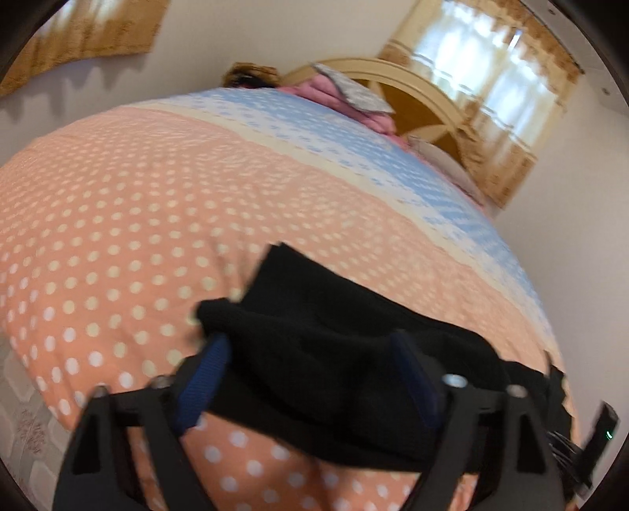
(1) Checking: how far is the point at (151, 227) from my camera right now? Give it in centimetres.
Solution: about 16.4 cm
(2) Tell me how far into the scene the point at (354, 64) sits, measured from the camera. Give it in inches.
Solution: about 48.1 in
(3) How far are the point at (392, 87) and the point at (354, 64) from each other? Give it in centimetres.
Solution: about 31.9 cm
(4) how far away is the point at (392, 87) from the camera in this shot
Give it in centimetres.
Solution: about 126.1 cm
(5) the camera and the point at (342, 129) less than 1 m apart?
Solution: yes
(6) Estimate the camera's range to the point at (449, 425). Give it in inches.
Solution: about 1.8 in
